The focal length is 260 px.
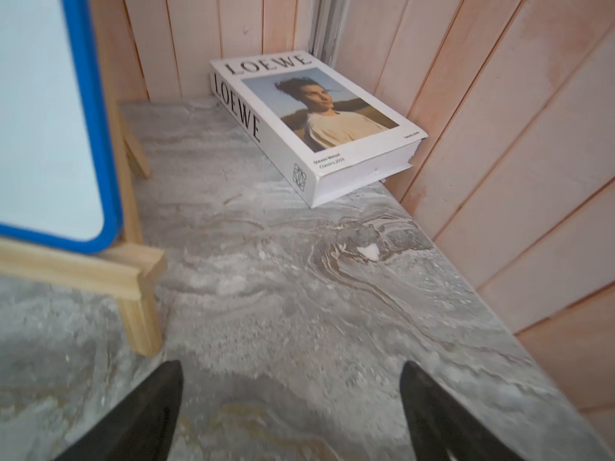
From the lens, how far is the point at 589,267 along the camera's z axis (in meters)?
0.214

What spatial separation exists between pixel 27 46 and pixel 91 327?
16.2 cm

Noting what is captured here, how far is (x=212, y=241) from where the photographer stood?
0.760 feet

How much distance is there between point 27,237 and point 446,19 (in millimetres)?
383

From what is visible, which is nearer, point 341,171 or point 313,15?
point 341,171

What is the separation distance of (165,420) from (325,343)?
0.135 metres

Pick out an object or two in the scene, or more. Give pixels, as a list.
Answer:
- pale wooden easel [136, 303]

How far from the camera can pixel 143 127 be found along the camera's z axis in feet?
1.073

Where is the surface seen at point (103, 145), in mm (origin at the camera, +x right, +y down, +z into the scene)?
(-74, -29, 89)

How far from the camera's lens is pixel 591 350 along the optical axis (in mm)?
220

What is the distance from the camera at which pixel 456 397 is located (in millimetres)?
186

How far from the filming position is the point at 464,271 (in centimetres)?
29.9

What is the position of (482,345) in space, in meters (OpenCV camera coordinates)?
(0.137, 0.084, 0.214)

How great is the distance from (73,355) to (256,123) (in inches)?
10.57

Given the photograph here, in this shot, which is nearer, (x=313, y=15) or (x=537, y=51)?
(x=537, y=51)

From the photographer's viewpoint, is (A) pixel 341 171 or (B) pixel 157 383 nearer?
(B) pixel 157 383

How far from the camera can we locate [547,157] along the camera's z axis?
8.89 inches

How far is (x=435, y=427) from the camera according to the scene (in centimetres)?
8.4
